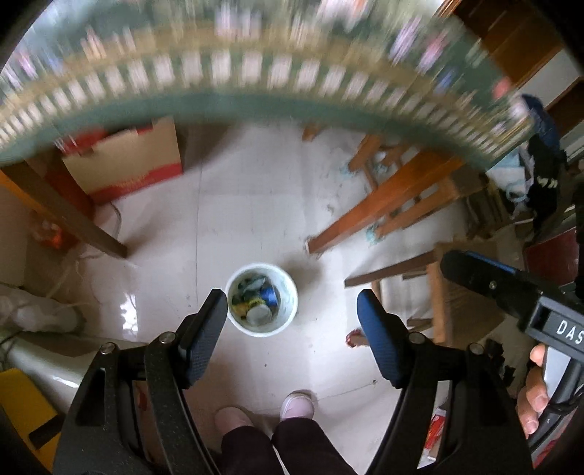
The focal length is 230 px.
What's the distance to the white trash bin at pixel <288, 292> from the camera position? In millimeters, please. 577 millimeters
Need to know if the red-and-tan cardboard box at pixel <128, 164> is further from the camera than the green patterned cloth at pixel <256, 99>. yes
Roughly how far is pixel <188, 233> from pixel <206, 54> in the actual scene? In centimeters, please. 67.2 centimeters
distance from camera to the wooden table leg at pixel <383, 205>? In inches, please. 15.8 inches
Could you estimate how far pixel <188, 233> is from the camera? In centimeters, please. 68.4 centimeters
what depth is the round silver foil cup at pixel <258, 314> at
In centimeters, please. 61.1 centimeters
